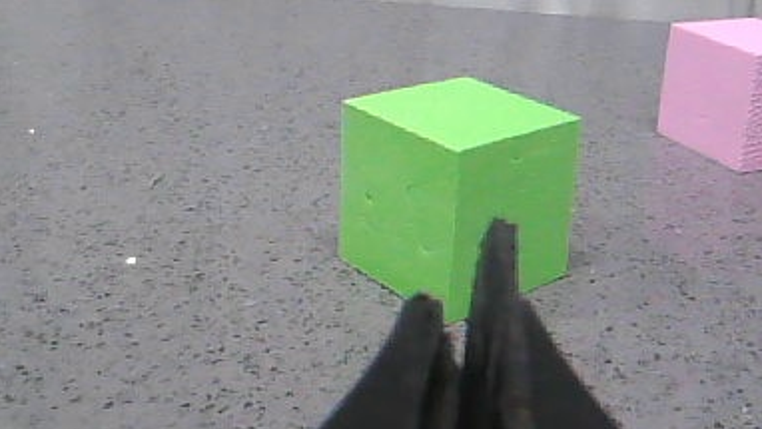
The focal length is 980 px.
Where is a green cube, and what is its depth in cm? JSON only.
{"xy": [451, 154], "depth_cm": 30.5}
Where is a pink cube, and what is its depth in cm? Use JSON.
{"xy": [749, 84], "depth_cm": 46.4}
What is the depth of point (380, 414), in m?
0.086
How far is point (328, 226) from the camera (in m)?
0.389
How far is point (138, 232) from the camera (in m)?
0.372
